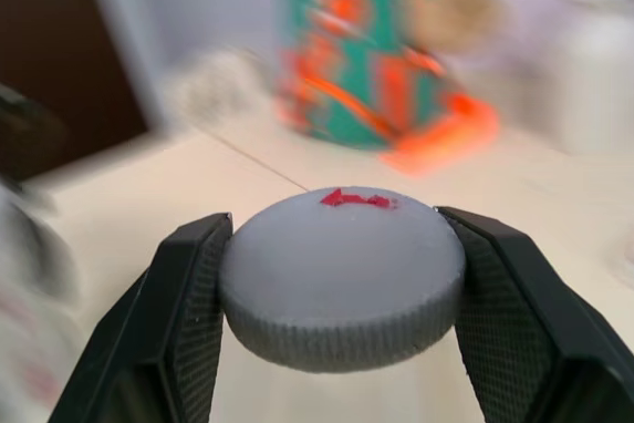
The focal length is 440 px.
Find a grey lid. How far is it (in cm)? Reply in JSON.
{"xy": [341, 280], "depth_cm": 7.8}
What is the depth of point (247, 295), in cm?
7.7
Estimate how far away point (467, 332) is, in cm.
8.2
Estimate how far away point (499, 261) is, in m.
0.070
